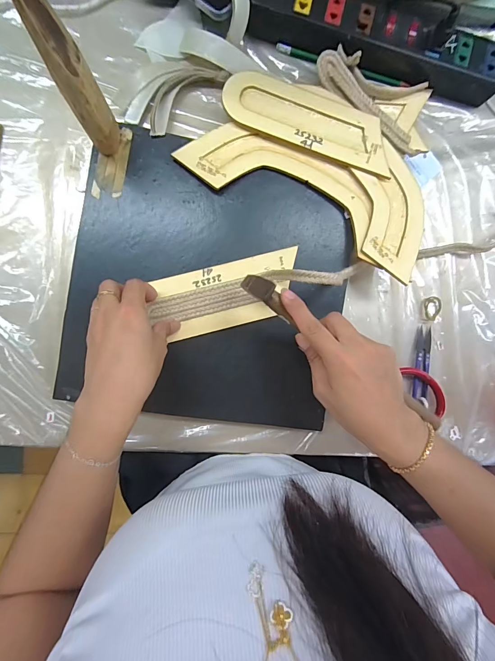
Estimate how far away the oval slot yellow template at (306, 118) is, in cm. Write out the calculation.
Edges: (222, 89), (384, 151)
Physical size ≈ 19.6 cm
Size in the image = √((384 − 222)² + (151 − 89)²) = 173 px
Focal length ≈ 330 px
Distance from the camera = focal length × physical size / size in the image = 330 × 19.6 / 173 = 37.4 cm
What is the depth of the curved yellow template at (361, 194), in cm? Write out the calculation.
Edges: (172, 154), (412, 275)
Physical size ≈ 30.1 cm
Size in the image = √((412 − 172)² + (275 − 154)²) = 269 px
Distance from the camera = focal length × physical size / size in the image = 330 × 30.1 / 269 = 36.9 cm
